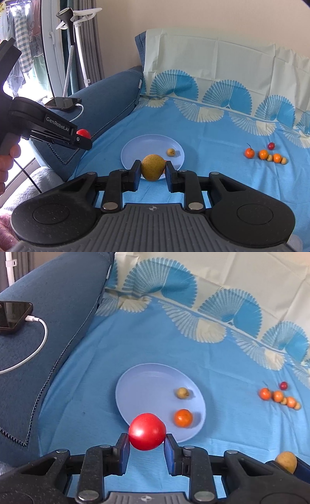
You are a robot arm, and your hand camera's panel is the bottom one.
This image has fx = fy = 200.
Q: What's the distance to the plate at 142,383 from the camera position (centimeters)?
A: 42.5 centimeters.
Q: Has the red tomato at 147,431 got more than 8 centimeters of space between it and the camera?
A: Yes.
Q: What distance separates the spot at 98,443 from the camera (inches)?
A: 12.7 inches.
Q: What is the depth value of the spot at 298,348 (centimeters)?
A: 69.9 centimeters.
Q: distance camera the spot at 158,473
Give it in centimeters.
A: 31.8 centimeters.
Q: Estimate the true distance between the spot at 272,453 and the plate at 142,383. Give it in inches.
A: 14.5 inches.
